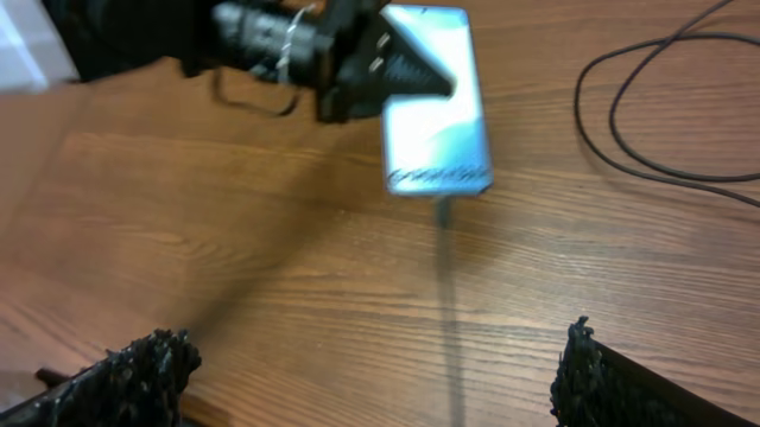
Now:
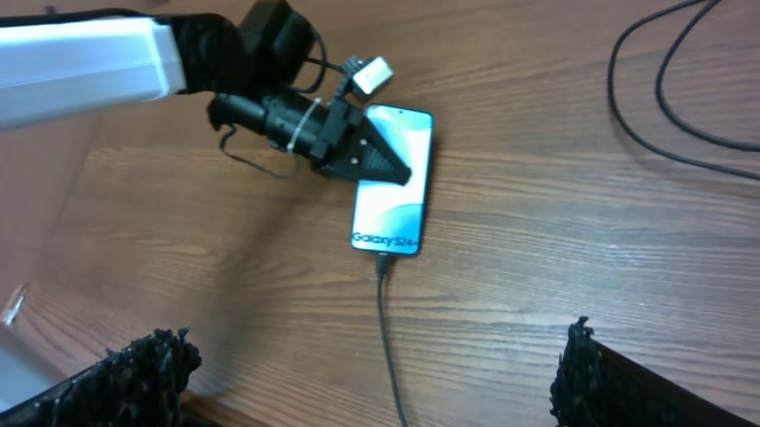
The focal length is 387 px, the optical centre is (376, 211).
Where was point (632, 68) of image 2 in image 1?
[590, 97]
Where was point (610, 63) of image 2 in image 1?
[576, 90]
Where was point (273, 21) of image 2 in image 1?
moved
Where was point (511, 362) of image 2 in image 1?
[463, 358]
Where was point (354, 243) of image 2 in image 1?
moved
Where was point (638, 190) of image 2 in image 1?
[588, 206]
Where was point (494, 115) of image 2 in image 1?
hidden
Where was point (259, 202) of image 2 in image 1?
[236, 195]
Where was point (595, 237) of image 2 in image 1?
[547, 247]
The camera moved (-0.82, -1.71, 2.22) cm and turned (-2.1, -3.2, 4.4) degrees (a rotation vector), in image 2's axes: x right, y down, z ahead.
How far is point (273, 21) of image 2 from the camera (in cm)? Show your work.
In image 1: it moved, so can't triangulate
Depth by eye ≈ 36.3 cm
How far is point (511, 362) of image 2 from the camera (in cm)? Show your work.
In image 1: (463, 358)
Lens distortion: small
Corrected for the turn = (463, 358) rotated by (2.1, 3.2, -4.4) degrees = (495, 336)
Disparity in y = 336 − 362 = -26 px
Pixels from centre = 336 − 211 = 125 px
Depth = (focal length × move down − pixels from centre × move ahead) / disparity = (387 × (-1.71) − 125 × 2.22) / (-26) = (-661.77 − 277.5) / (-26) = -939.27 / (-26) = 36.1 cm
